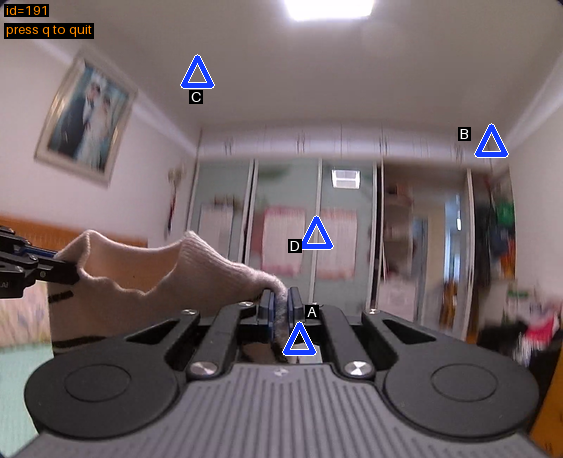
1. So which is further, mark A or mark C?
Mark C
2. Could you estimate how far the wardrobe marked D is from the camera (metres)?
Around 2.53 m
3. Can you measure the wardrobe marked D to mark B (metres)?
Around 2.23 m
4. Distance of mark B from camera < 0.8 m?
No
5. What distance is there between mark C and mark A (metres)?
Around 2.57 m
